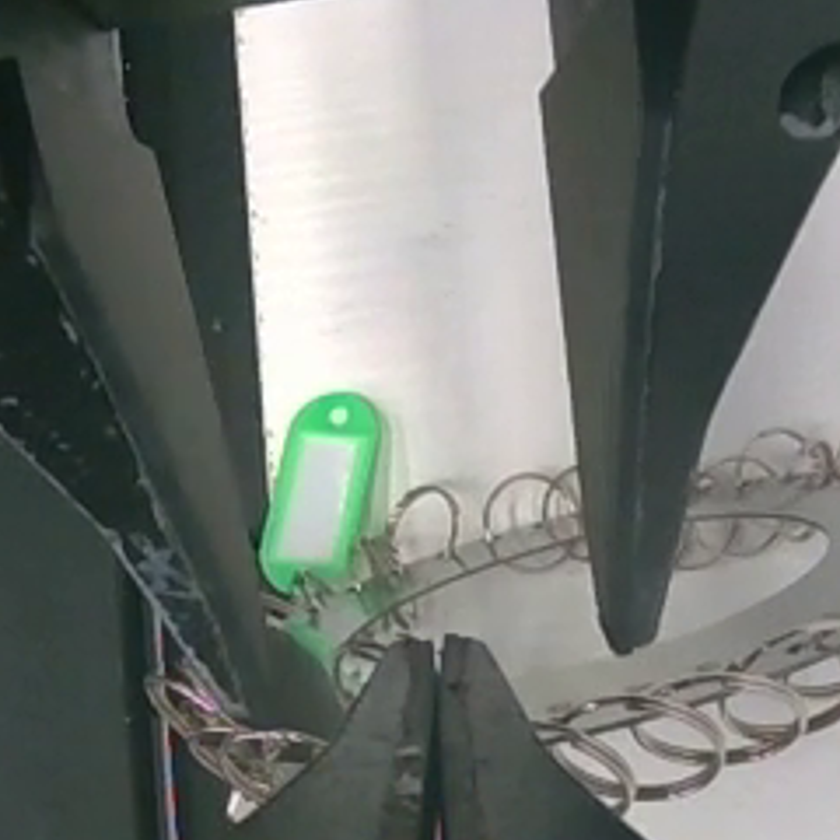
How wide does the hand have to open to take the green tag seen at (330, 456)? I'd say 2.2 centimeters.
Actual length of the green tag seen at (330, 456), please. Roughly 4.2 centimeters at its longest.
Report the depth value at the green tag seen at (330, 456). I'd say 30.7 centimeters.
